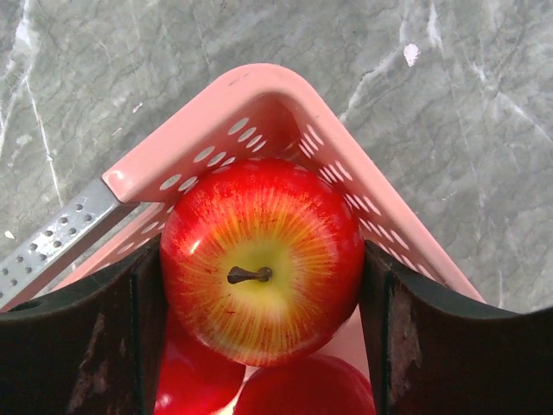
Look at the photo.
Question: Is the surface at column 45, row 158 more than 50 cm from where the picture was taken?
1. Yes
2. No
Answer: 2. No

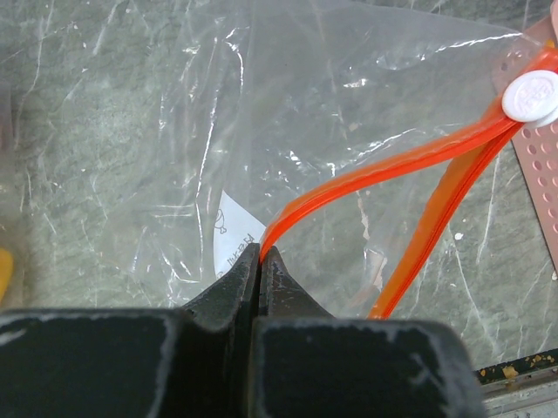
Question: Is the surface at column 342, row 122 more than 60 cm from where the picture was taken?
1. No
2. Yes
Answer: 1. No

